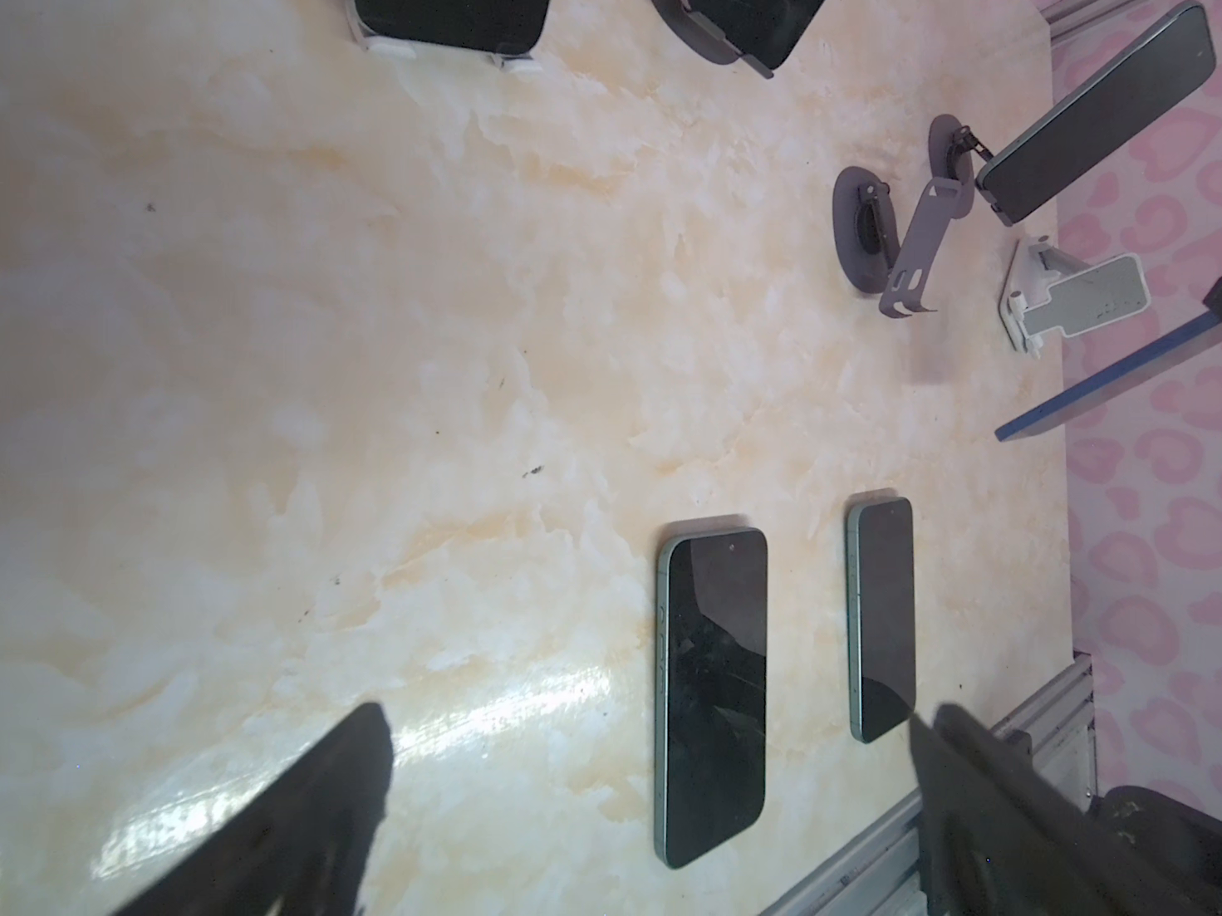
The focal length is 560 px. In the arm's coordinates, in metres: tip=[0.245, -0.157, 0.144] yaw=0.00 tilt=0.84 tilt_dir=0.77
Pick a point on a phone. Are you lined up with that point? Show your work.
Phone: pixel (710, 696)
Where the gripper would land if lowered vertically: (408, 595)
Error right in the picture ≈ 0.143 m
Error up in the picture ≈ -0.066 m
Picture right, in the arm's axes = (cos(yaw), sin(yaw)) = (cos(0.00), sin(0.00)) = (1.000, 0.000)
Picture up, in the arm's axes = (-sin(yaw), cos(yaw)) = (0.000, 1.000)
Move = error right · picture right + error up · picture up = 0.143 · (1.000, 0.000) + (-0.066) · (0.000, 1.000) = (0.143, -0.066) m
New position = tip + move = (0.245, -0.157) + (0.143, -0.066) = (0.388, -0.223) m
Length of the move = √(0.143² + (-0.066)²) = 0.157 m
Lined up (within 0.02 m)? 0.157 ≥ 0.02, so no
